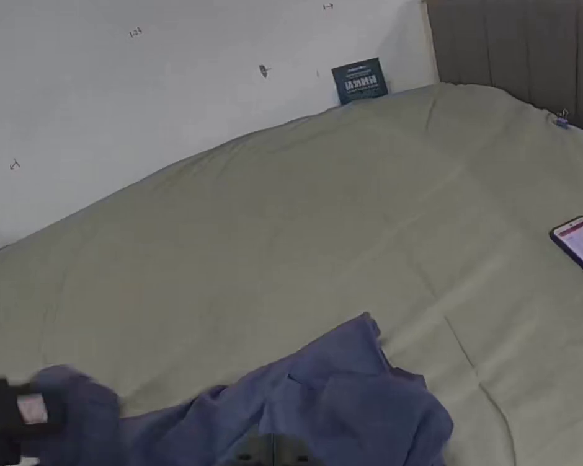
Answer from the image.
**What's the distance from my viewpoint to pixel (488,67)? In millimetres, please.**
803

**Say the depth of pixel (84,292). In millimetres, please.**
595

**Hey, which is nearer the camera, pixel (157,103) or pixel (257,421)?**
pixel (257,421)

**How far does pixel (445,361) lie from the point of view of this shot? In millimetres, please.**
304

